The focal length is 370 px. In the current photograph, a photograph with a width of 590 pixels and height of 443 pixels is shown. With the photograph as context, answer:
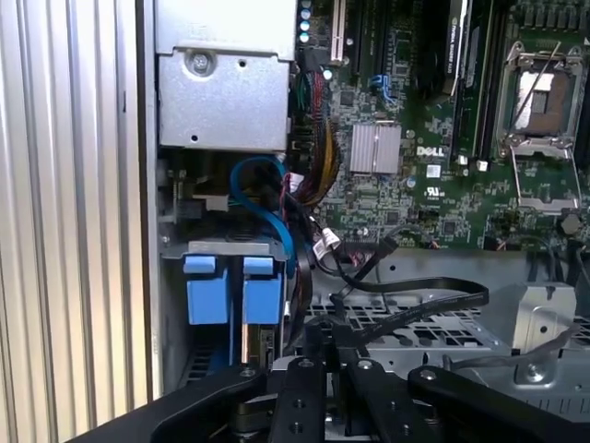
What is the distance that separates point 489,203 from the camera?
34.9cm

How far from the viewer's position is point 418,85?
0.962 ft

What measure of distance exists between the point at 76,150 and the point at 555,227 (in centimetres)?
46.4

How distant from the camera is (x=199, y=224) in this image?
23.5 cm

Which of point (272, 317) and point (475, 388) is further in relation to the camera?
point (272, 317)

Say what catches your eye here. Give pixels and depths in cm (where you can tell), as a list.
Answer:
- black disk wire (433, 305)
- perforated grey cage (415, 335): 30.5 cm
- blue cable (277, 226)

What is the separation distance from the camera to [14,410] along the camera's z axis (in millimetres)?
365

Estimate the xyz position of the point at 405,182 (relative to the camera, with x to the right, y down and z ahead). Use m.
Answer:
(0.101, -0.040, 0.335)

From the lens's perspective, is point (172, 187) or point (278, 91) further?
point (172, 187)

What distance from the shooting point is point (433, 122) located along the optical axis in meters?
0.329

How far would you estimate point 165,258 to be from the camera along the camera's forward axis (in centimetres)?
20.2

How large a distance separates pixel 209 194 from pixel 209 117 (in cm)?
7.6

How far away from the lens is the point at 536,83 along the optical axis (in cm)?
32.6

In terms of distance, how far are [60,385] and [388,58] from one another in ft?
1.464

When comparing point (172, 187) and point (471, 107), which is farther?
point (471, 107)

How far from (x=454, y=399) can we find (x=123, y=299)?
0.337 metres

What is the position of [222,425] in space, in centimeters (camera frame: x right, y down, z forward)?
(-2.1, 5.8, 10.6)

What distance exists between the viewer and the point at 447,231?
0.351 m
